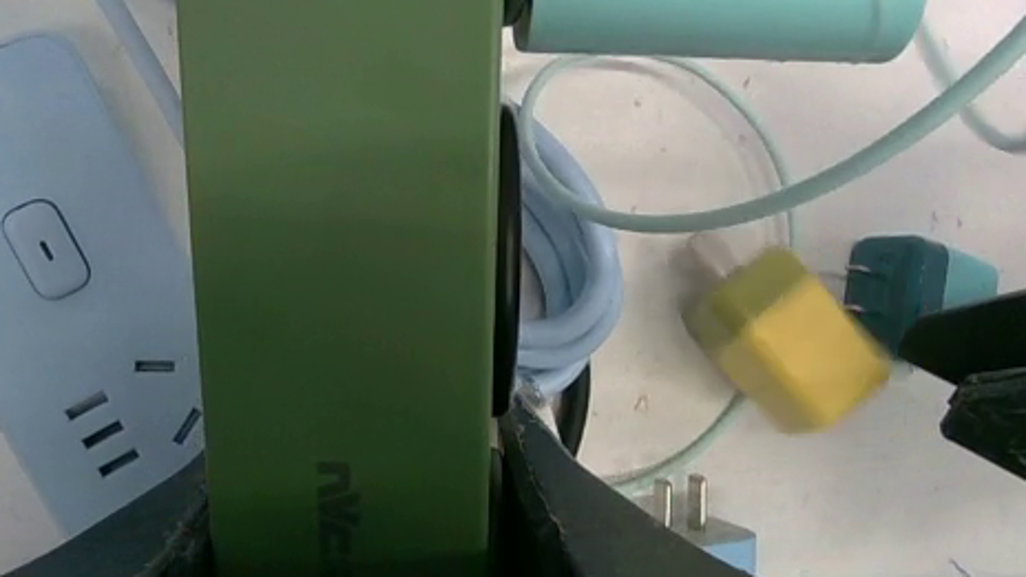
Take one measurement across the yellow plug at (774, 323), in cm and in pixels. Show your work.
Physical size: about 3.5 cm
Edge pixels: (724, 371), (819, 282)
Size in the image = sqrt((819 - 724)^2 + (371 - 282)^2) = 130 px
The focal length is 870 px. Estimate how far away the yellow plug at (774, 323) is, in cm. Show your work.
Depth = focal length * physical size / size in the image = 870 * 3.5 / 130 = 23.4 cm
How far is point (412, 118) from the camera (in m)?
0.073
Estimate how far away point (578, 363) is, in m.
0.221
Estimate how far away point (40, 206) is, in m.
0.156
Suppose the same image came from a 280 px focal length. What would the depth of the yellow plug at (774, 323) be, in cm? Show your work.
Depth = focal length * physical size / size in the image = 280 * 3.5 / 130 = 7.5 cm
